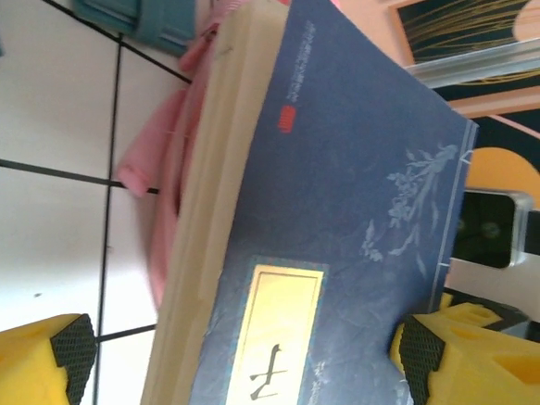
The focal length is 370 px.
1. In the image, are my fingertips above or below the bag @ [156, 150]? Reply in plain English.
In the image, the fingertips are below the bag @ [156, 150].
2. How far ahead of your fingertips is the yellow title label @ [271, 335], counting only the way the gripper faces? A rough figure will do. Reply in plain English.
0.01 meters forward.
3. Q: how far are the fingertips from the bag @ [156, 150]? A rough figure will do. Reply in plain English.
0.20 meters in a straight line.
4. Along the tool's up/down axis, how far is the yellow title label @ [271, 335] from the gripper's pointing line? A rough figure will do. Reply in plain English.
Target offset 0.01 meters down.
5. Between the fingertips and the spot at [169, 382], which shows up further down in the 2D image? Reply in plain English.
The spot at [169, 382] is further down in the 2D image.
